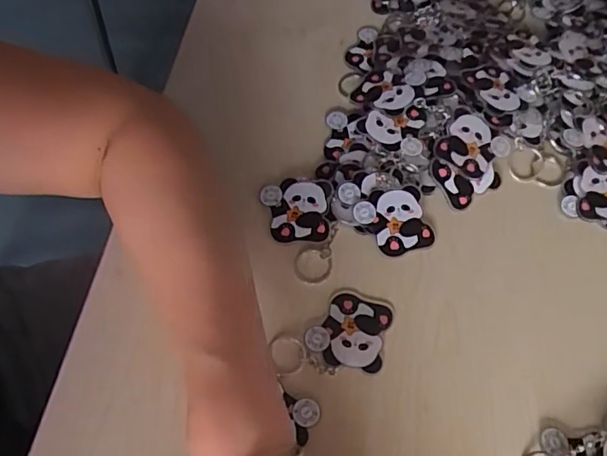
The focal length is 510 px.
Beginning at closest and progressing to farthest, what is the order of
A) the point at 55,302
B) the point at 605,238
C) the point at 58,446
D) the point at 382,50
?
the point at 58,446 → the point at 605,238 → the point at 382,50 → the point at 55,302

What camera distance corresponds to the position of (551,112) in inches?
14.88

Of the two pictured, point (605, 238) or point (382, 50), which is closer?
point (605, 238)

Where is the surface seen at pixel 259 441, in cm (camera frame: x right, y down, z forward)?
(-1.9, 9.0, 21.4)

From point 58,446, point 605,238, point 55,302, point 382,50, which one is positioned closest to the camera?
point 58,446

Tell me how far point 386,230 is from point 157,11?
3.873 feet

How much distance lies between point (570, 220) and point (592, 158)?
4.7cm

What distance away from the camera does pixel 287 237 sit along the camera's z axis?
348 millimetres

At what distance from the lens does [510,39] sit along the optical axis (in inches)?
15.80

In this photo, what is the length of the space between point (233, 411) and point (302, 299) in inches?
4.93

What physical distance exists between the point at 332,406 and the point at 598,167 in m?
0.250

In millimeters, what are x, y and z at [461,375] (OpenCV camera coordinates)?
(97, 91, 312)

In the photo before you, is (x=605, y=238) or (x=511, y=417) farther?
(x=605, y=238)

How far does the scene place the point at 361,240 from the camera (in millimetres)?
348

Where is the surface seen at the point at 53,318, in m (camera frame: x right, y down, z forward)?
(-0.247, 0.090, 0.501)

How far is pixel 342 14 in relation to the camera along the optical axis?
43.4 cm

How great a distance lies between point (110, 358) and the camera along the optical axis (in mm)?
290

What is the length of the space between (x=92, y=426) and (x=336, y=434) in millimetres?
138

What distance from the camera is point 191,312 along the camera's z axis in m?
0.245

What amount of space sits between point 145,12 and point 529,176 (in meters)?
1.206

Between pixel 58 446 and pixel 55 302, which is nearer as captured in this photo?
pixel 58 446

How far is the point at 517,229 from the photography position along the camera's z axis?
35.4 centimetres

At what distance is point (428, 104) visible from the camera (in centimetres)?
37.2
